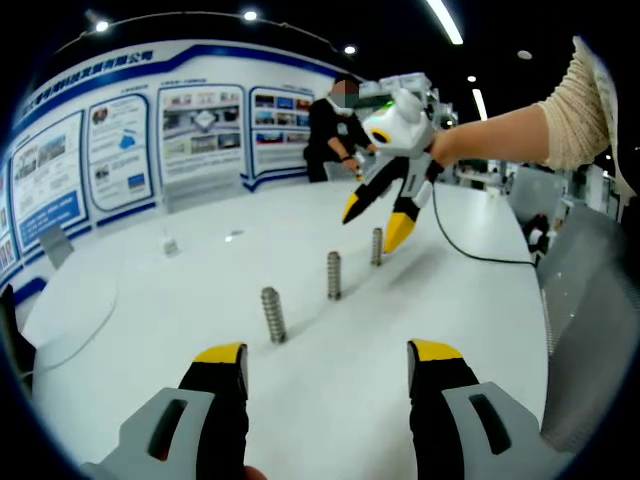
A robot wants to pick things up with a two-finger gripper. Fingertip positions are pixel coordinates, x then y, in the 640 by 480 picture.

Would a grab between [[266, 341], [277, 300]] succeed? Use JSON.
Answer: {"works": true}

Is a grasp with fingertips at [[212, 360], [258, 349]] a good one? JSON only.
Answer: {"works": false, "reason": "misses"}

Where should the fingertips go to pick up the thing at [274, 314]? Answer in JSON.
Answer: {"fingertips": [[254, 324], [295, 313]]}

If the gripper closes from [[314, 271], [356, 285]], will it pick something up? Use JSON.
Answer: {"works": true}

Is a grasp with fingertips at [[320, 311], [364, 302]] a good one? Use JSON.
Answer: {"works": false, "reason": "misses"}

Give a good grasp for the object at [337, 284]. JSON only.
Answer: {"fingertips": [[318, 279], [350, 278]]}

